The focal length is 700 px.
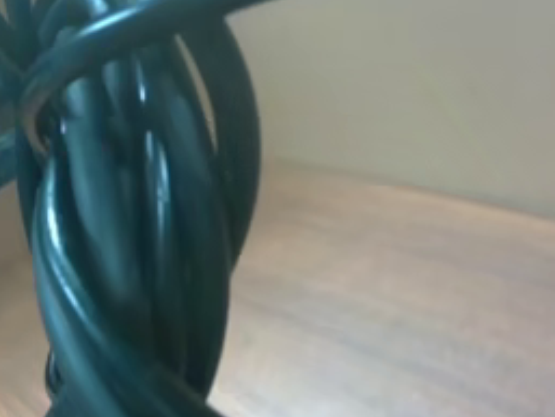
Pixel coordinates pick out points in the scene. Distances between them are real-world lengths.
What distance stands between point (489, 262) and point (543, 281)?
0.06 metres

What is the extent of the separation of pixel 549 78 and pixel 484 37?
0.07m

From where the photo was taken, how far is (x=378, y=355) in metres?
0.62

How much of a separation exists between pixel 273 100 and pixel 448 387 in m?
0.50

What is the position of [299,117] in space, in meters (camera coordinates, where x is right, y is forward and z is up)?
(0.025, 0.951, 0.121)

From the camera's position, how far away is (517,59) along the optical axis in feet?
2.25

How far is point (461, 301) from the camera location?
66.2 cm

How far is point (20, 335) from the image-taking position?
79.2 cm

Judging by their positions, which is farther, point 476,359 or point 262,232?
point 262,232

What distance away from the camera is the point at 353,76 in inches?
33.13

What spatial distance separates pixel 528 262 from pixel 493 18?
222 mm

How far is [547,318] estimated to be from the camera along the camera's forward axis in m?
0.62

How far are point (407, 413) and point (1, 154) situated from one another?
428 mm

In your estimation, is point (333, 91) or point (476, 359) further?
point (333, 91)

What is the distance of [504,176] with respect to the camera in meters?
0.77

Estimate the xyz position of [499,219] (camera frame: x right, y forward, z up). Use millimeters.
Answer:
(215, 762, -9)

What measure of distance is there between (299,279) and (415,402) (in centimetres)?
21.5

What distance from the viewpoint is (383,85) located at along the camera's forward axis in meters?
0.82

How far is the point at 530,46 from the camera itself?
668 millimetres

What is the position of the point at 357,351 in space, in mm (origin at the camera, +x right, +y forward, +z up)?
(63, 634, -120)
